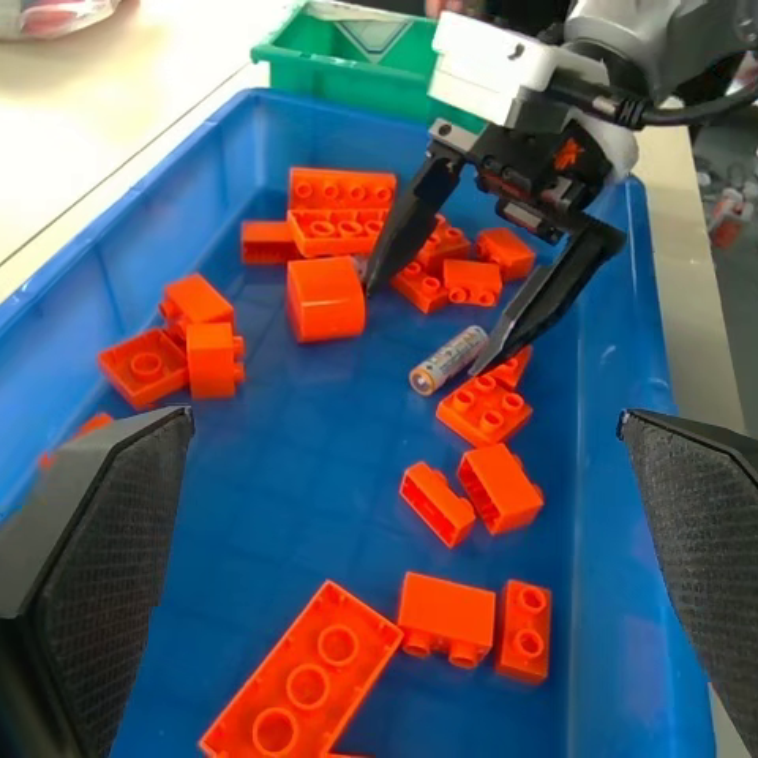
Looking at the orange brick at 447,616, how wide is it? No need to be exact.
Answer:
roughly 1 inch
When you look at this photo, can you tell me which of the two, the battery at 457,354 or the orange brick at 447,616, is positioned farther away from the camera that took it?
Answer:
the battery
Checking: how far is the orange brick at 447,616 from the battery at 457,354? No need to be exact.
Answer:
roughly 5 inches
